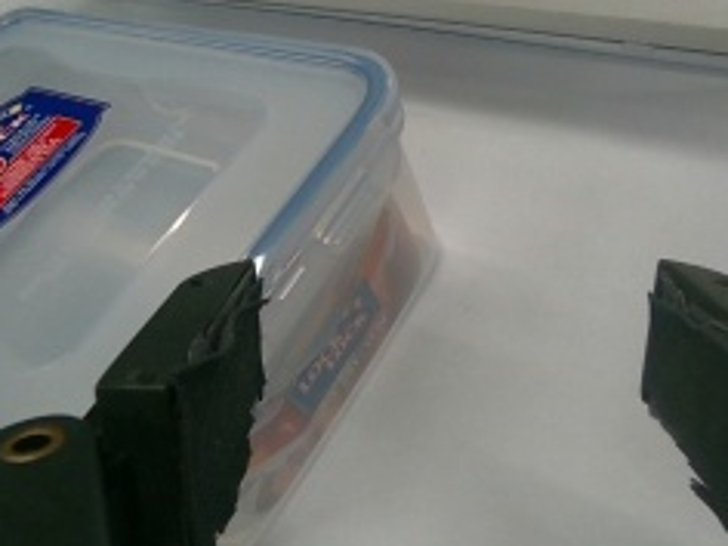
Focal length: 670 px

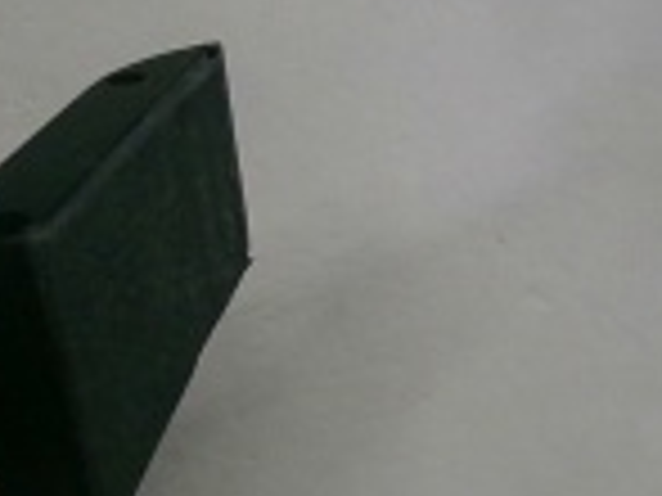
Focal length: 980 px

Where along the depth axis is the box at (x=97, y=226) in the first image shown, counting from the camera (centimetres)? 16.3
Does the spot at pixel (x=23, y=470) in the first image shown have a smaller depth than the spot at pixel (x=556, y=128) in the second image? yes
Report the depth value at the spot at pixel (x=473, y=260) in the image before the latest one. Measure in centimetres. 20.3
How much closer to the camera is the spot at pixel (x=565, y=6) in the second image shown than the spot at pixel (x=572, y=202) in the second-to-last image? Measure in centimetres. 3.8
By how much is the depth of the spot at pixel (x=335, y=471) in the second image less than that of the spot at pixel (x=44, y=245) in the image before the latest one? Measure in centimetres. 4.2
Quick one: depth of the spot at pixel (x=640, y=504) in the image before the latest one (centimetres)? 15.0
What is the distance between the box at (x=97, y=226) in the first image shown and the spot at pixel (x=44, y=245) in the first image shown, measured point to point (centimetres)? 1.5
